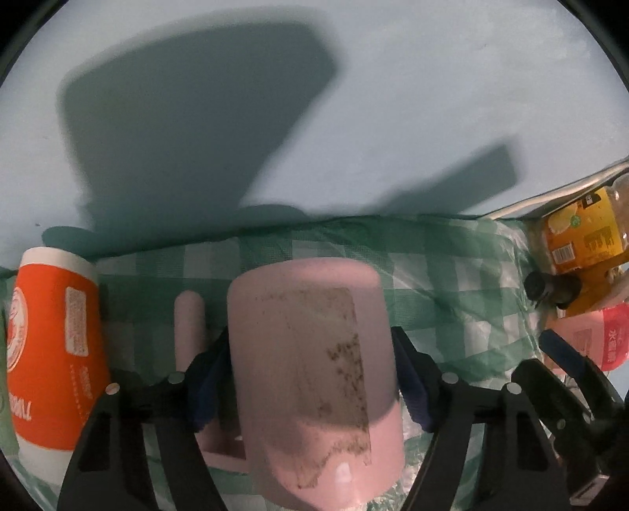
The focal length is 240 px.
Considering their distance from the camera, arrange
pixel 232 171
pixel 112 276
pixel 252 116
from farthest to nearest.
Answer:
pixel 112 276 > pixel 232 171 > pixel 252 116

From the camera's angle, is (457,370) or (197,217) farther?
(457,370)

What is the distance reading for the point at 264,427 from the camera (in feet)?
0.217

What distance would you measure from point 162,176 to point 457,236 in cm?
21.4

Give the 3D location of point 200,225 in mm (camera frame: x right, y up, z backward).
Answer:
(-64, 23, -128)

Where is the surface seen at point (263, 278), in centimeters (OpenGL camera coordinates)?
(-1.6, -0.4, -8.0)

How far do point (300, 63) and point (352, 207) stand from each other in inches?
4.08

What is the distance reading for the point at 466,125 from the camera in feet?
0.251

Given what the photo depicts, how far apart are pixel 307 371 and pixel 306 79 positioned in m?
0.086

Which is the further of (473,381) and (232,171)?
(473,381)

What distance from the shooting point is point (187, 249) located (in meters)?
0.131

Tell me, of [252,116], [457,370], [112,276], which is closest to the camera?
[252,116]

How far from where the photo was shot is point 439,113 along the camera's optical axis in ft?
0.230

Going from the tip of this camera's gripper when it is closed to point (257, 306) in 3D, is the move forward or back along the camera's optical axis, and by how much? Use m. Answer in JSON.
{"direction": "back", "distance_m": 0.052}

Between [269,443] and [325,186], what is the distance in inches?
4.50

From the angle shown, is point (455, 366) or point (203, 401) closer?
point (203, 401)

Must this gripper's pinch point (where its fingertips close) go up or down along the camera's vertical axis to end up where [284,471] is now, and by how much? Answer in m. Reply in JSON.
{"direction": "down", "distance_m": 0.033}

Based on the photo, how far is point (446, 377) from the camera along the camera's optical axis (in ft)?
0.239

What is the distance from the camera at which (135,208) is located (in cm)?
9.2

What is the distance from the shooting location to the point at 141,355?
108 millimetres

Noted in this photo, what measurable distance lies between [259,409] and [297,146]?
9.5 cm

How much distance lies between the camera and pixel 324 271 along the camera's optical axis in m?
0.079

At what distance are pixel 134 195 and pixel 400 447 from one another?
15.2 centimetres

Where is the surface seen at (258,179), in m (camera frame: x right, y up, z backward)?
(-0.024, 0.038, -0.100)

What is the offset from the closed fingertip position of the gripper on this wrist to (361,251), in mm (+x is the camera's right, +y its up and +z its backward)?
(33, 44, -26)

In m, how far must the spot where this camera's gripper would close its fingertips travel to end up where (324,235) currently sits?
0.059

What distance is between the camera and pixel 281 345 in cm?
7.2
